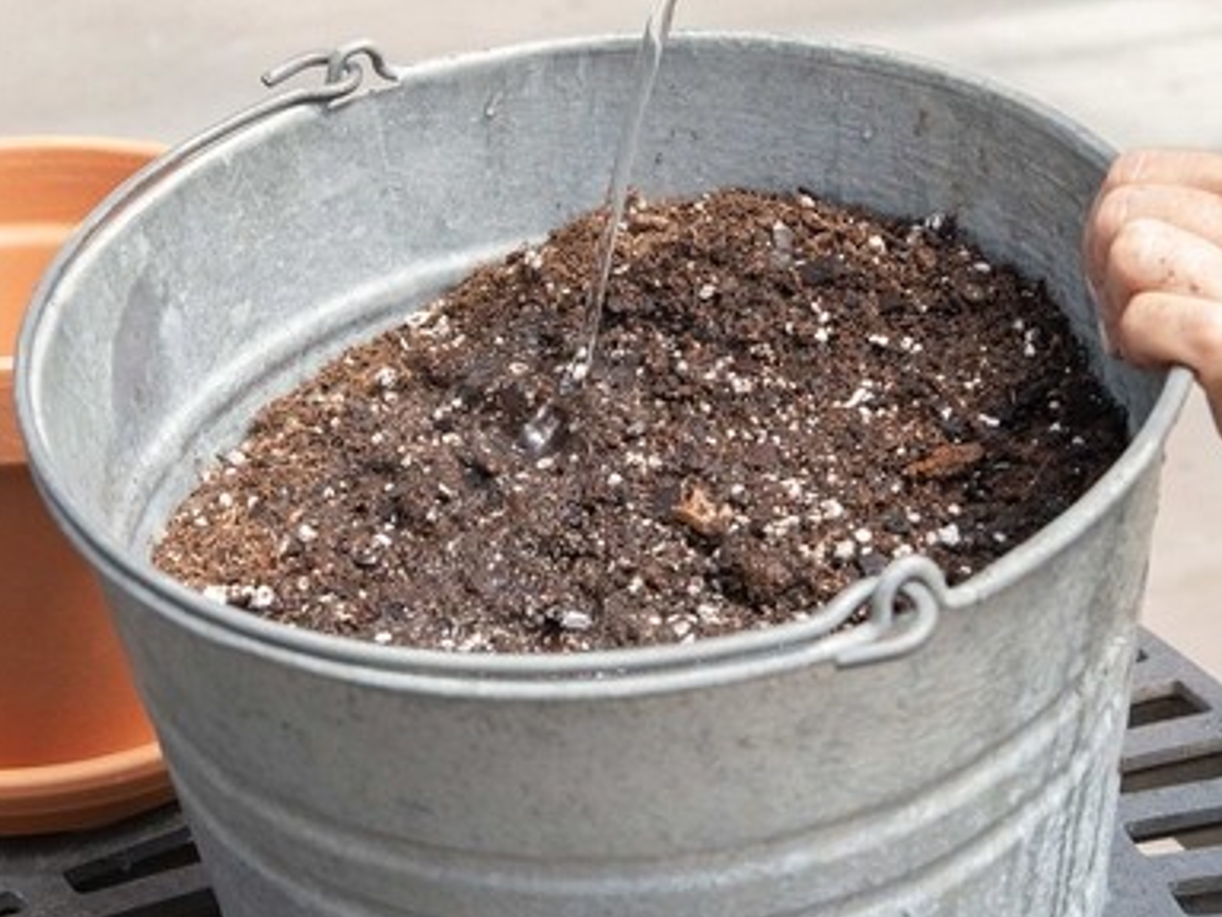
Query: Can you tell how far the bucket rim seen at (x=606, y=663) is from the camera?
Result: Around 33.8 in.
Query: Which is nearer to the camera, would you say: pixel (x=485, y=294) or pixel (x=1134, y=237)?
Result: It looks like pixel (x=1134, y=237) is nearer.
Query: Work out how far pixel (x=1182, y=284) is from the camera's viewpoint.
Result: That's 36.7 in.
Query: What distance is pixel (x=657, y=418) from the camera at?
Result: That's 42.4 in.
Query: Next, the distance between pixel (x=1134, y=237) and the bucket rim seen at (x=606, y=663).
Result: I'd say 6.8 in.
